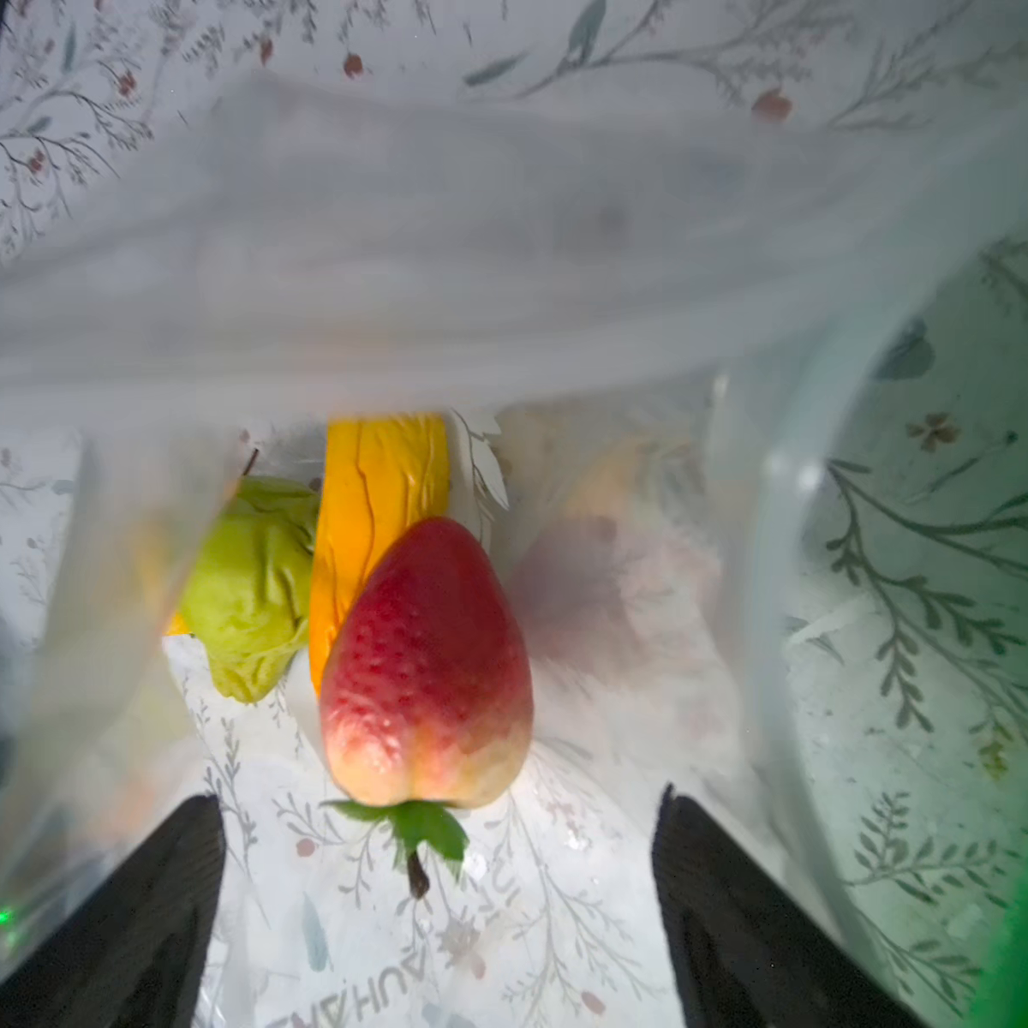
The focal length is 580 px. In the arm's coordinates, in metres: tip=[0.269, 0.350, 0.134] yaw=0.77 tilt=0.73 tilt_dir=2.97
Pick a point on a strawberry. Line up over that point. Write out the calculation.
Strawberry: at (428, 664)
Where the gripper would land: (593, 687)
Error right in the picture ≈ -0.022 m
Error up in the picture ≈ 0.017 m
Picture right, in the arm's axes = (cos(yaw), sin(yaw)) = (cos(0.77), sin(0.77)) = (0.718, 0.696)
Picture up, in the arm's axes = (-sin(yaw), cos(yaw)) = (-0.696, 0.718)
Move = error right * picture right + error up * picture up = -0.022 * (0.718, 0.696) + 0.017 * (-0.696, 0.718) = (-0.028, -0.003) m
Goal = tip + move = (0.269, 0.350) + (-0.028, -0.003) = (0.241, 0.347) m
Length of the move = sqrt((-0.028)^2 + (-0.003)^2) = 0.028 m
Lined up to begin with (within 0.02 m)? 0.028 >= 0.02, so no
